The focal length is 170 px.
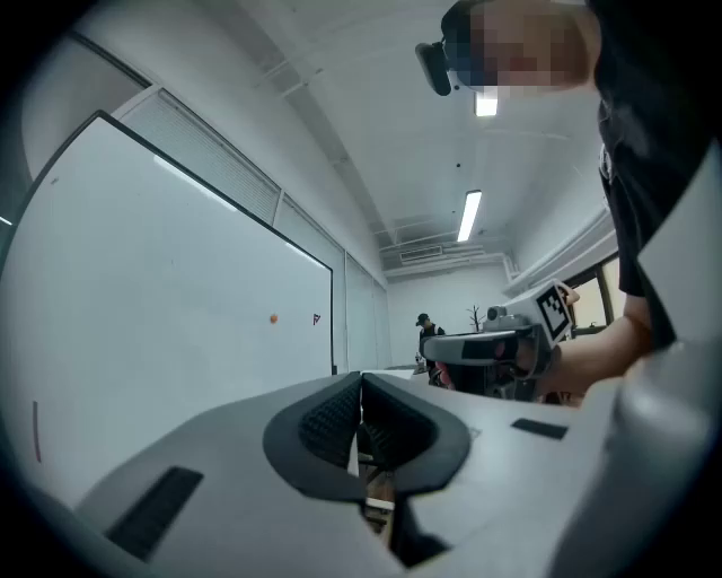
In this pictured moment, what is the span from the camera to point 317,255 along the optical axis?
164.7cm

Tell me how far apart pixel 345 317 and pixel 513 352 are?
1.972 metres

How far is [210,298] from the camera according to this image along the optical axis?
376 millimetres

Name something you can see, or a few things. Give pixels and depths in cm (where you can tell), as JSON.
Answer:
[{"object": "small orange magnet", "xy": [274, 321], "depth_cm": 58.5}, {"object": "whiteboard", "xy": [168, 305]}]

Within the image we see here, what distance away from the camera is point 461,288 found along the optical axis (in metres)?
3.709

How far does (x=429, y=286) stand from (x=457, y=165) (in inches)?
106.28

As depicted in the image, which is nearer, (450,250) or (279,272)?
(279,272)

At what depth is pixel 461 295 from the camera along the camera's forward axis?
3.664m

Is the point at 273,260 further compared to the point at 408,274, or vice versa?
the point at 408,274

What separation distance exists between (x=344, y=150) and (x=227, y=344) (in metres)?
2.515

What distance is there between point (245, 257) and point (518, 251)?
188.16 inches

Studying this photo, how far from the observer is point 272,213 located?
1112 mm

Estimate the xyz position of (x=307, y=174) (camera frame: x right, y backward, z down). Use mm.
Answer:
(-562, -1542, -1202)

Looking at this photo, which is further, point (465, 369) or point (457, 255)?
point (457, 255)

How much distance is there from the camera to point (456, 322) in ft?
11.577

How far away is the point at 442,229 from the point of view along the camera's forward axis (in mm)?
3424

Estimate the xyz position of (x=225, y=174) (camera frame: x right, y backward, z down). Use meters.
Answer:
(-0.817, -0.742, -0.690)

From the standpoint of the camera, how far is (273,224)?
1088 millimetres
